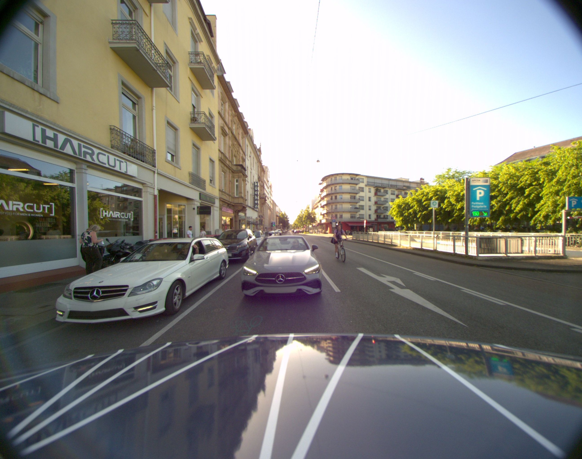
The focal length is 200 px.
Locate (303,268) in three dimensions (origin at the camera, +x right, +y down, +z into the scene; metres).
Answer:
(0.24, 0.81, 4.51)

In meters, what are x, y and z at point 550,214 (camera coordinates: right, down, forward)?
(18.98, -1.27, 15.00)

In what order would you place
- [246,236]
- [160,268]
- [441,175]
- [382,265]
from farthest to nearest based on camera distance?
[441,175]
[246,236]
[382,265]
[160,268]

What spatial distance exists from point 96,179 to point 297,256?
7.81 meters

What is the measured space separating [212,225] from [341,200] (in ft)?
157

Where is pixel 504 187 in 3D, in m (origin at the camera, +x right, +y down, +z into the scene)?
(18.95, -3.92, 18.20)

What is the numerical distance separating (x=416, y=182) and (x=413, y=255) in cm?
7339

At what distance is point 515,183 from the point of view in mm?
18017

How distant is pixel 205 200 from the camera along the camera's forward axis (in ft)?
51.5

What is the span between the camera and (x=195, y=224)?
14391 millimetres

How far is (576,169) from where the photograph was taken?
44.4ft

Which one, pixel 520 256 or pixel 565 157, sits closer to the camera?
pixel 520 256

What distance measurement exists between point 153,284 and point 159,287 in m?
0.11

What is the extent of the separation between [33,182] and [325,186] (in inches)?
2509

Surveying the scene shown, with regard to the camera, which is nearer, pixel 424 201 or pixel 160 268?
pixel 160 268

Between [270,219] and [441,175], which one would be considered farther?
[270,219]

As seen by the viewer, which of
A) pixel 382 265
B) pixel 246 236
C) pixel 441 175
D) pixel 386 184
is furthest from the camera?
pixel 386 184

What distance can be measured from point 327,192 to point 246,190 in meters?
37.0

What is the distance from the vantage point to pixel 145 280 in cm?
374

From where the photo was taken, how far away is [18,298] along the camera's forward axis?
486 centimetres

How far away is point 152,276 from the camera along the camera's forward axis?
153 inches

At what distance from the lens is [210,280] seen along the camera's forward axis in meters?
5.64

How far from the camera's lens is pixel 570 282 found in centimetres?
633
